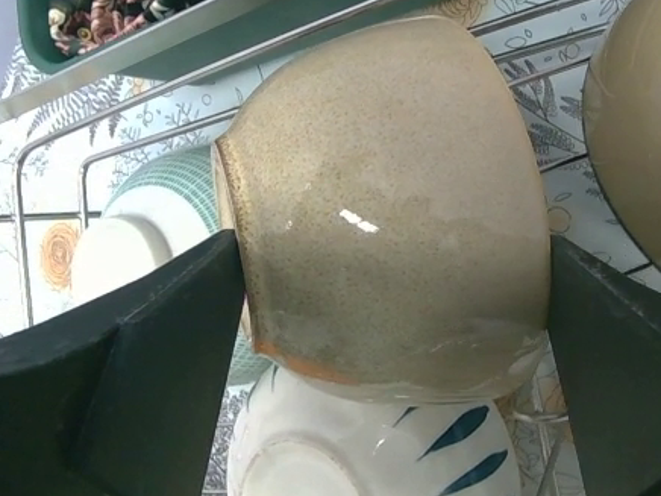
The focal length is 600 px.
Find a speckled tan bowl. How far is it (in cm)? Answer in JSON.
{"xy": [376, 178], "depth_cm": 12.8}
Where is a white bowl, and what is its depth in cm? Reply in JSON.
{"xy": [323, 463], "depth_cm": 18.7}
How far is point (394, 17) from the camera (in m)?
0.262
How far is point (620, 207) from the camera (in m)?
0.135
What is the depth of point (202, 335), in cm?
11.7
